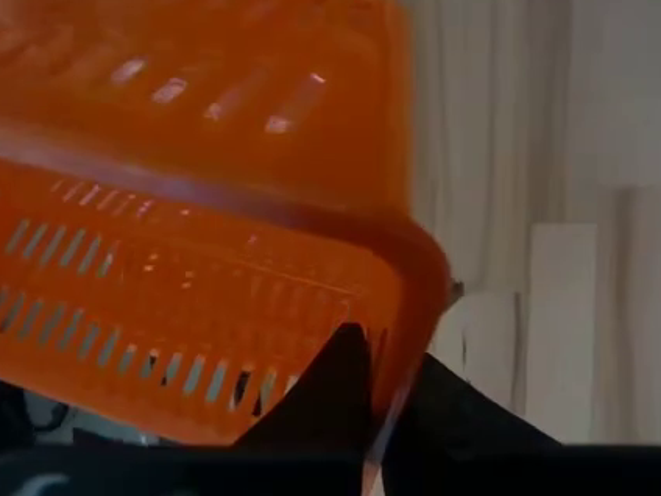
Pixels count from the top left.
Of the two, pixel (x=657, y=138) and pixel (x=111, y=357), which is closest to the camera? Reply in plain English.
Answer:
Between pixel (x=657, y=138) and pixel (x=111, y=357), the one more in the foreground is pixel (x=111, y=357).
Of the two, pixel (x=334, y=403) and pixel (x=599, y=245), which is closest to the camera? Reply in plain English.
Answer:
Between pixel (x=334, y=403) and pixel (x=599, y=245), the one more in the foreground is pixel (x=334, y=403).
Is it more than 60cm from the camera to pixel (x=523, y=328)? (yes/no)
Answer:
no
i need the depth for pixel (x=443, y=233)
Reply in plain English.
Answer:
Relative to the camera, pixel (x=443, y=233) sits at a depth of 39.9cm.
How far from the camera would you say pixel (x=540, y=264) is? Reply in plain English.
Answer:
Looking through the camera, pixel (x=540, y=264) is about 37.0cm away.
